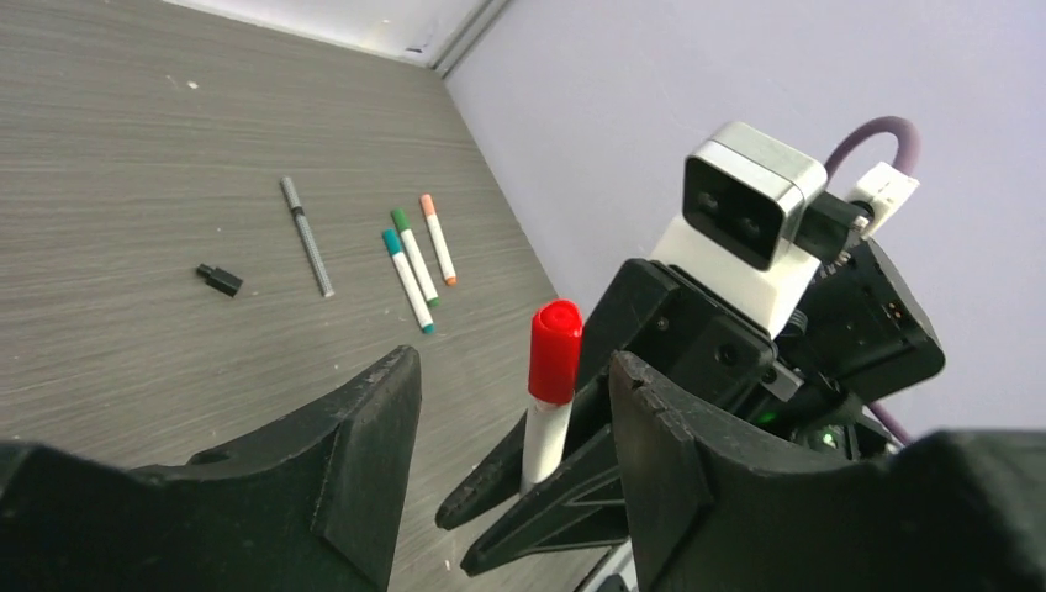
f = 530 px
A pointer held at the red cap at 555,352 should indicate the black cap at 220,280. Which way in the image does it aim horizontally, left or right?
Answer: Left.
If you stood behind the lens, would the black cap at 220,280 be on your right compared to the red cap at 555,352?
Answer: No.
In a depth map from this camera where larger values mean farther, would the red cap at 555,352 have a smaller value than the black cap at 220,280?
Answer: Yes.
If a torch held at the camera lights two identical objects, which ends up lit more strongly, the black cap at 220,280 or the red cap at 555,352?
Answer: The red cap.
